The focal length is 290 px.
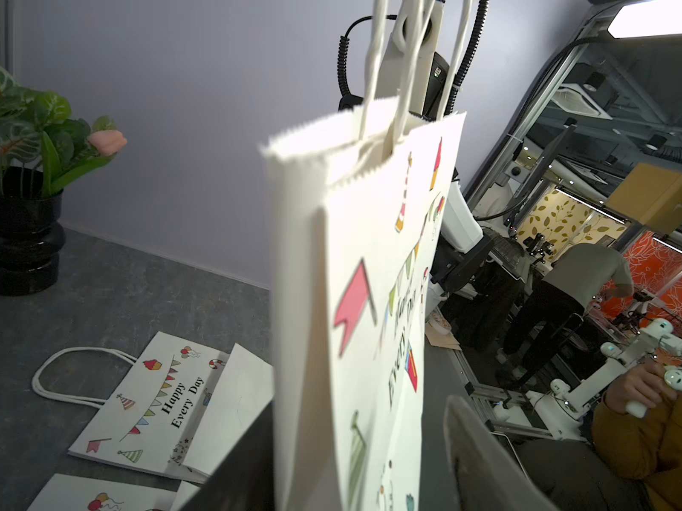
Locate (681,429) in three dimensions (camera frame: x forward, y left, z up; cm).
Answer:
(67.8, -87.6, -42.0)

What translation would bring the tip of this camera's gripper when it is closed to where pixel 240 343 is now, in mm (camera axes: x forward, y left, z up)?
(546, 222, -129)

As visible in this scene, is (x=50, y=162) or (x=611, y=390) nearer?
(x=50, y=162)

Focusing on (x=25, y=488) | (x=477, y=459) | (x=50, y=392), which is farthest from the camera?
(x=50, y=392)

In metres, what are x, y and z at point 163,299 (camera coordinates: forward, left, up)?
(0.643, 0.376, -0.087)

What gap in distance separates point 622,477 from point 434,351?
57.9 centimetres

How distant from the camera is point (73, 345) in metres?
0.50

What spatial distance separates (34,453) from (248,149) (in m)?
0.56

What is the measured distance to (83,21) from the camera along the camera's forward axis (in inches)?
21.42

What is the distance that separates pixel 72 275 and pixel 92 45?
405 mm

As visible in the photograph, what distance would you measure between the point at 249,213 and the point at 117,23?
39.5 centimetres

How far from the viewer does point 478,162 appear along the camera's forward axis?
29.81 inches

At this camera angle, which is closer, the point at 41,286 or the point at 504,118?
the point at 41,286

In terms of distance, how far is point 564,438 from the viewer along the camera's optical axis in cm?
81.6

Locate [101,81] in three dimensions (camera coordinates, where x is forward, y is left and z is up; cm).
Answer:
(58.5, 45.9, 31.4)

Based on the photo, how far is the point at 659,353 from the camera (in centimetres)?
73.3

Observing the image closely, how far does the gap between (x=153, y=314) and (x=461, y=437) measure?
66.5cm

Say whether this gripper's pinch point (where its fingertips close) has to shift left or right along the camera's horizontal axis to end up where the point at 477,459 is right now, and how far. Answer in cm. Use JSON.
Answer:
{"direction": "right", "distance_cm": 2.7}

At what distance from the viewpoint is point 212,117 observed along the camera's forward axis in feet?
2.06

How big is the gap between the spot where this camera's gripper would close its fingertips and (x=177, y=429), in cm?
49.4

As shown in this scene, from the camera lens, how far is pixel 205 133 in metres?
0.64

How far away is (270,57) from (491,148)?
57.8 centimetres

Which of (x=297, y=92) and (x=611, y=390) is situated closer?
(x=297, y=92)

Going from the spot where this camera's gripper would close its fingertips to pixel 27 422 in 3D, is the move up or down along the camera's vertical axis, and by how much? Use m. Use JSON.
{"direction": "down", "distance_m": 0.155}

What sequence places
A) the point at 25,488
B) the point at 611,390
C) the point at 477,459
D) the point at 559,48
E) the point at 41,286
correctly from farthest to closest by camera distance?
the point at 611,390
the point at 559,48
the point at 41,286
the point at 25,488
the point at 477,459

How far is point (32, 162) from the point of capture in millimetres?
490

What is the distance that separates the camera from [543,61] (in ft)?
2.12
